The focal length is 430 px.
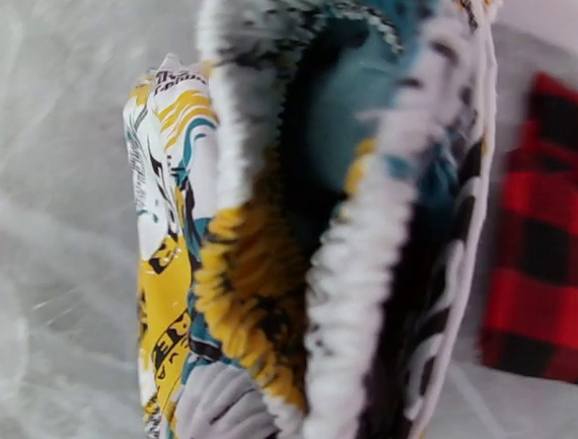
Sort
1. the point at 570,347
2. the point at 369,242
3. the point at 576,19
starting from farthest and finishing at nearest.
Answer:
the point at 576,19 → the point at 570,347 → the point at 369,242

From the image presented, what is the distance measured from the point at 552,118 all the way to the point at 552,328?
0.510 ft

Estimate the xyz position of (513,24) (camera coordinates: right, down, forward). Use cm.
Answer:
(19.9, -17.7, 31.1)

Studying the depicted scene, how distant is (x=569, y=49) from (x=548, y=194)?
0.609 feet

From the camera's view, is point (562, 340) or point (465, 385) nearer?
point (562, 340)

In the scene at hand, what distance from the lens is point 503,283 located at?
0.781 ft

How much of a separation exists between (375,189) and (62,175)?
31.0 cm

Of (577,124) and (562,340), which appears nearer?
(562,340)

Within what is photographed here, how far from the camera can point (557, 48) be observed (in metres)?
0.310

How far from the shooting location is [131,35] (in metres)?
0.319

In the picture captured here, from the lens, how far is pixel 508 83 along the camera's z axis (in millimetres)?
301

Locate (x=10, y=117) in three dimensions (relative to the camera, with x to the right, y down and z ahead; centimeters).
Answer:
(-24.7, -9.4, 30.9)

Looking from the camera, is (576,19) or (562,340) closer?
(562,340)

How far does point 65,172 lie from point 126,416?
185 millimetres

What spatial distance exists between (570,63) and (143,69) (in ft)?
1.229

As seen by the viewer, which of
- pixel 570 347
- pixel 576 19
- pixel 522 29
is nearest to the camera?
pixel 570 347

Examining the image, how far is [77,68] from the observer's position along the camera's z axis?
12.41 inches

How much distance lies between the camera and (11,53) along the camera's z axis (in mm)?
326

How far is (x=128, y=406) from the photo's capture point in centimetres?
25.7

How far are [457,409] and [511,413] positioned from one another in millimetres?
45

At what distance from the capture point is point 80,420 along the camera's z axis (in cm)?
25.4

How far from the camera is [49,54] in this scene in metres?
0.321

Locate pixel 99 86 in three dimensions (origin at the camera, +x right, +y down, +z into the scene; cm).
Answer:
(-15.3, -10.9, 31.0)
